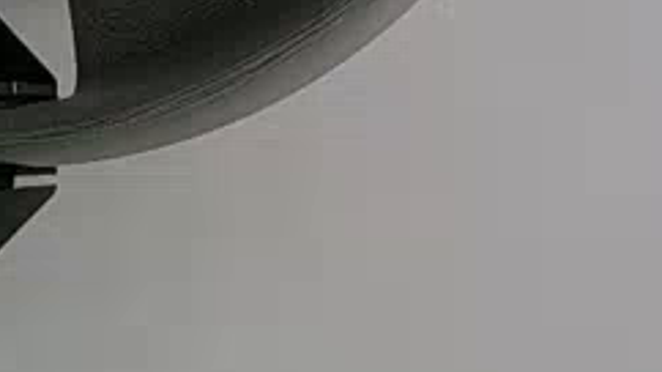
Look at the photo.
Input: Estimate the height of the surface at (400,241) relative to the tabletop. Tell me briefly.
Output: Measured up from the tabletop, the surface at (400,241) is at 0.0 cm.
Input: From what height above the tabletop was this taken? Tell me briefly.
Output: The lens's height over the tabletop is 34.0 cm.
